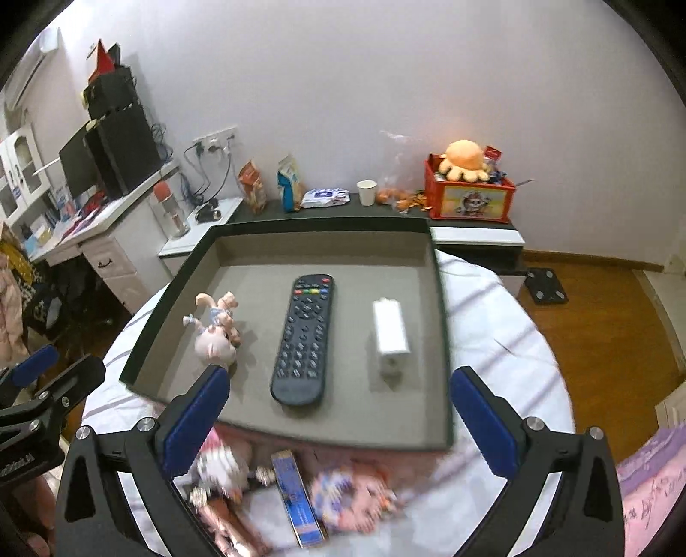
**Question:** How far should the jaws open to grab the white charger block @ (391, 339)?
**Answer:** 2.3 cm

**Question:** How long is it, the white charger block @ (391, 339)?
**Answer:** 6.7 cm

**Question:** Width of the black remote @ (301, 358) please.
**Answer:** 4.2 cm

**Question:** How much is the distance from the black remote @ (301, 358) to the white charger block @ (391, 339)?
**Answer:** 7.7 cm

